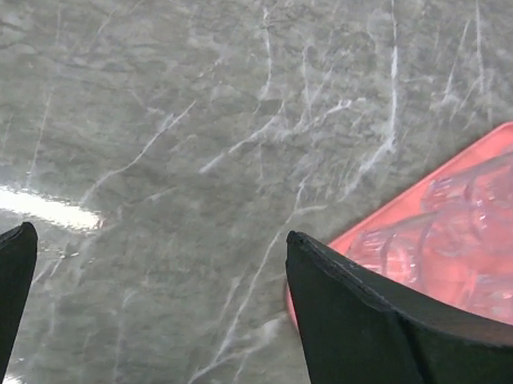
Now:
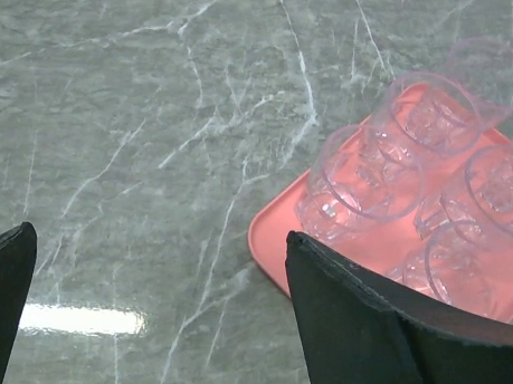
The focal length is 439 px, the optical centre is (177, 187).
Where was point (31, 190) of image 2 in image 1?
[36, 172]
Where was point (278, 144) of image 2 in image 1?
[344, 169]
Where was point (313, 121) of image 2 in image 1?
[389, 146]
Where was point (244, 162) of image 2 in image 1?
[300, 184]
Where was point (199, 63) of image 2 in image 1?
[274, 34]
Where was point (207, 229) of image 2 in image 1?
[242, 263]
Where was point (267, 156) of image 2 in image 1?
[328, 182]
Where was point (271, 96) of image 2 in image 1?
[349, 102]
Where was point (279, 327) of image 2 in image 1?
out of view
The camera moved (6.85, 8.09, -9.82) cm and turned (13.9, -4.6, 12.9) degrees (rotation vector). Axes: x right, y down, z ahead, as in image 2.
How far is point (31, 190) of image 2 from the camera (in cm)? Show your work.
Match in image 1: (36, 172)
Lens distortion: small
Corrected for the turn = (36, 172) rotated by (-13.9, 4.6, -12.9) degrees = (83, 307)
Shift in y = 307 - 190 = 117 px
Pixels from centre = 307 - 187 = 120 px
Depth = (focal length * move down - pixels from centre * move ahead) / shift = (439 * 8.09 - 120 * (-9.82)) / 117 = (3551.51 - (-1178.4)) / 117 = 4729.91 / 117 = 40.4 cm
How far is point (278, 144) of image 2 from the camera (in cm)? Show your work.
Match in image 1: (344, 169)
Lens distortion: small
Corrected for the turn = (344, 169) rotated by (-13.9, 4.6, -12.9) degrees = (391, 234)
Shift in x = 391 - 278 = 113 px
Pixels from centre = 391 - 177 = 214 px
Depth = (focal length * move right - pixels from centre * move ahead) / shift = (439 * 6.85 - 214 * (-9.82)) / 113 = (3007.15 - (-2101.48)) / 113 = 5108.63 / 113 = 45.2 cm
